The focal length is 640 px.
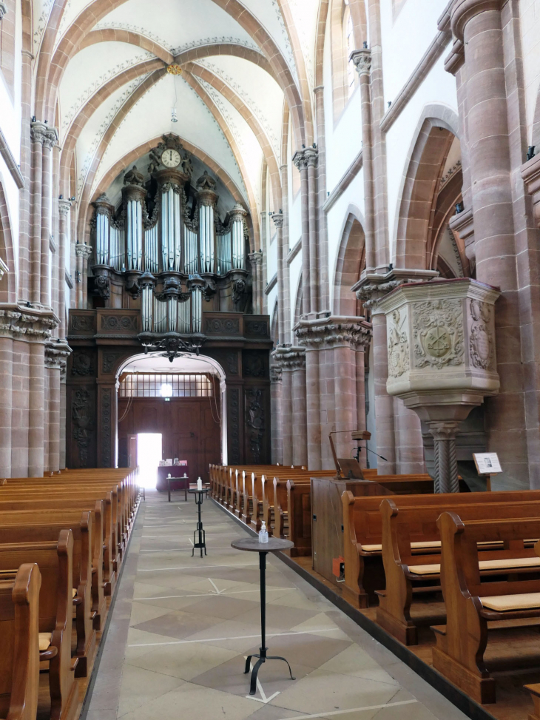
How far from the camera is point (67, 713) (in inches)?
135

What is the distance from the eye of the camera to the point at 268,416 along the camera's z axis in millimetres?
22344

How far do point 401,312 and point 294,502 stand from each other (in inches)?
114

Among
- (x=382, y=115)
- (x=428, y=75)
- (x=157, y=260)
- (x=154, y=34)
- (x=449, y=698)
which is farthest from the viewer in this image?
(x=157, y=260)

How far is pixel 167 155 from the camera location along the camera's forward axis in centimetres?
2464

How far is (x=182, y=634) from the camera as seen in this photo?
203 inches

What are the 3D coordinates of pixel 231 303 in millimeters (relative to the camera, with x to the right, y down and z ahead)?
(-1493, -2190, 24469)

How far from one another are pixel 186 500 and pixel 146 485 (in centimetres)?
905

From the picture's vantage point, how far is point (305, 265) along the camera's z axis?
15.9 m

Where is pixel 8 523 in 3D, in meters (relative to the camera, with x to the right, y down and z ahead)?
(-1.83, 1.14, 4.44)

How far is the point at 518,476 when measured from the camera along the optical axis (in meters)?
6.32

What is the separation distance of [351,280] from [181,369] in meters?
13.3

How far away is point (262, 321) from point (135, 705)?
63.5 feet

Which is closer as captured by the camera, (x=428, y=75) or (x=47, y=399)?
(x=428, y=75)

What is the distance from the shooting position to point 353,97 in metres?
13.2

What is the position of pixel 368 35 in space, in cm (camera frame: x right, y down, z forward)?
(186, -610, 1198)

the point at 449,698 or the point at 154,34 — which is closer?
the point at 449,698

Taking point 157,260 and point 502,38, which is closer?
point 502,38

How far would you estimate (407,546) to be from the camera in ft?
15.2

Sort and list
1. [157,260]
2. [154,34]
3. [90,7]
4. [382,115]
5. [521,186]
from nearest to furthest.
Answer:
1. [521,186]
2. [382,115]
3. [90,7]
4. [154,34]
5. [157,260]

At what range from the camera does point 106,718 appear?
11.7 ft

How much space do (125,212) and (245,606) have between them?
68.1ft

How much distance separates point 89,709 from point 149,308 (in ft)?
61.5
